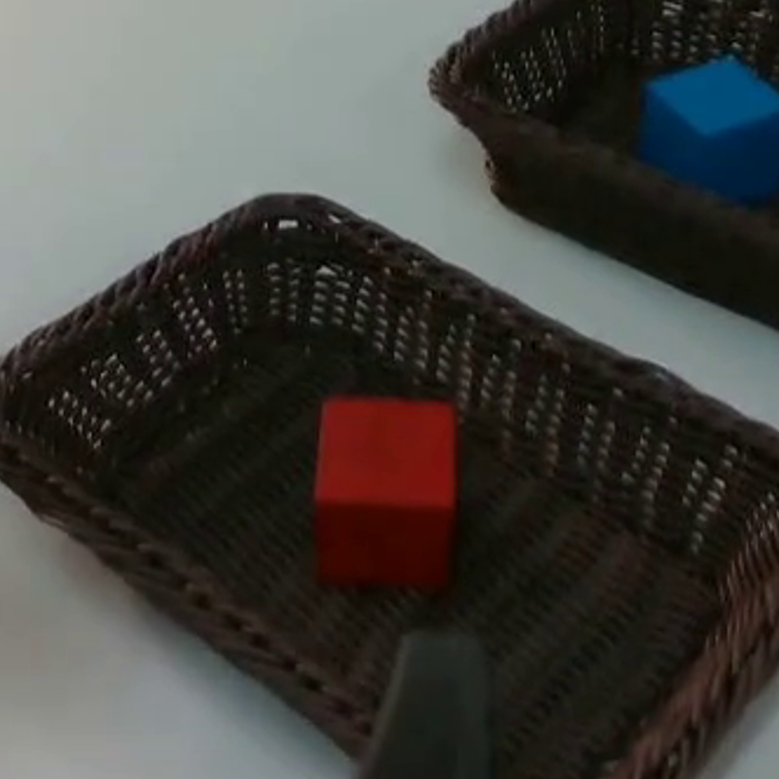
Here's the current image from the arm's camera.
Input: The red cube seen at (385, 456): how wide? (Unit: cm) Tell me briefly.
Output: The red cube seen at (385, 456) is roughly 4.8 cm across.
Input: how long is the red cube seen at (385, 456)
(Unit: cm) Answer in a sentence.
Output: At full length, the red cube seen at (385, 456) measures close to 6.7 cm.
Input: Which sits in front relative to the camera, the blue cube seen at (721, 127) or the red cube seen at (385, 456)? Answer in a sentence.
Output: The blue cube seen at (721, 127) and the red cube seen at (385, 456) differ in depth, and the closer of them is the red cube.
